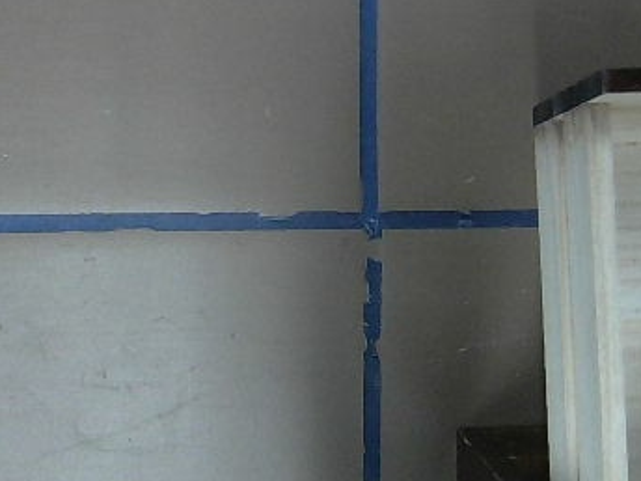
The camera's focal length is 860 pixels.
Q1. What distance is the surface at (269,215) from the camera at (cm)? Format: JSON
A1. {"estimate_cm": 47}

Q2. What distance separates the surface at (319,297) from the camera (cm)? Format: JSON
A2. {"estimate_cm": 48}

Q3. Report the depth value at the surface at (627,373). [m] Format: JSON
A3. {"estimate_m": 0.38}

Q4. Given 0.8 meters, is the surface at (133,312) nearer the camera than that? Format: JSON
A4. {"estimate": true}

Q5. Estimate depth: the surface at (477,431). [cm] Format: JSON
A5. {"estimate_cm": 49}

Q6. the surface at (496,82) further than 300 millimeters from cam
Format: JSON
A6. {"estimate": true}

